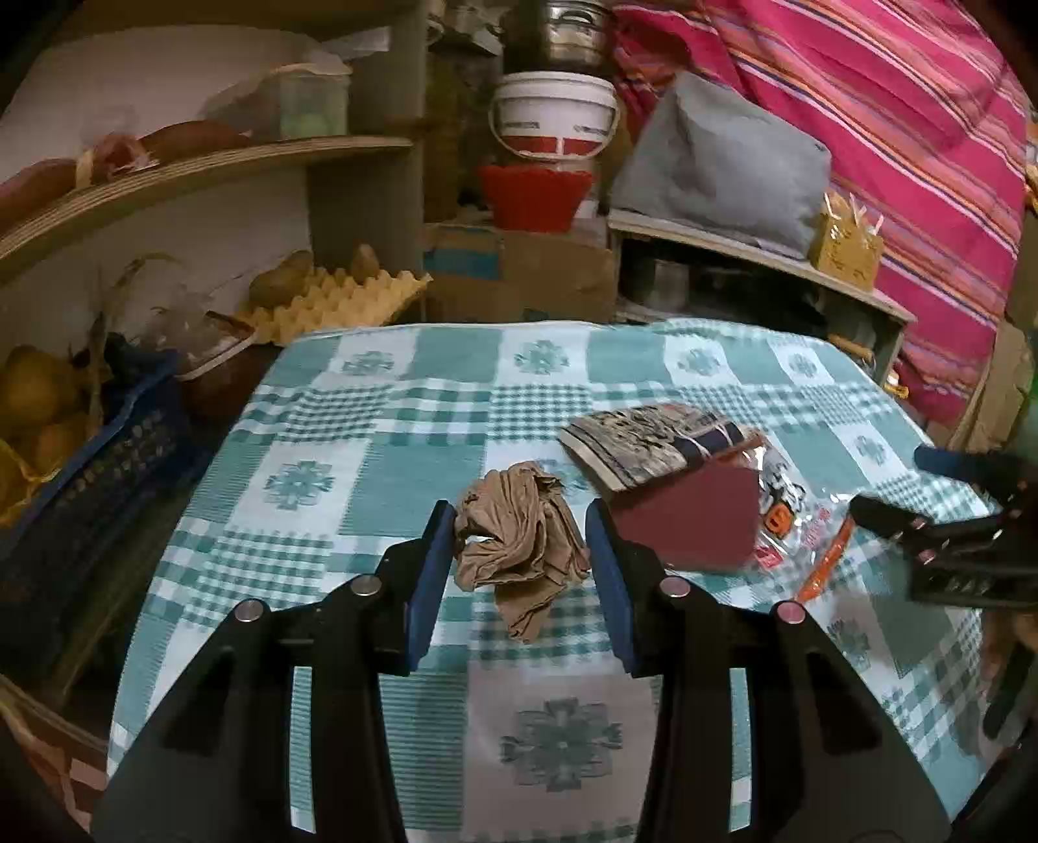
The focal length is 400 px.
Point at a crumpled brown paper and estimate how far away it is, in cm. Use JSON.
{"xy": [519, 552], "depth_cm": 11.0}
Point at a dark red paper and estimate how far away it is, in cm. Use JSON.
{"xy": [688, 526], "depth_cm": 19.0}
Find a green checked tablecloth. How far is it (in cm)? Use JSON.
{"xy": [364, 467], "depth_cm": 24.5}
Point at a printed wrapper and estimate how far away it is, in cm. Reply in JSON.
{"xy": [656, 448], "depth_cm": 20.3}
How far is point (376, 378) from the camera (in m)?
0.33
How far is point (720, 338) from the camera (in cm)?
40.9
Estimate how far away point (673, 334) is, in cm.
39.7
